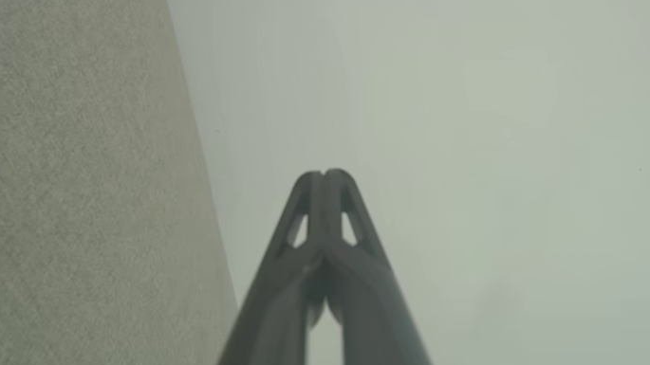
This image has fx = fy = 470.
Operator: Compared with pixel (132, 28), is pixel (583, 343) closer to the camera? Reply YES or NO.
Robot: NO
Operator: Along the viewing direction, how far away is pixel (603, 284) in cm?
Robot: about 76.4 cm
Operator: Tell me the distance from the viewpoint to pixel (630, 0). [cm]
Robot: about 51.4 cm
Operator: Camera-to-pixel (533, 34) range in cm?
Robot: about 54.3 cm
Operator: pixel (28, 70) or pixel (568, 324) nearer to camera
Robot: pixel (28, 70)
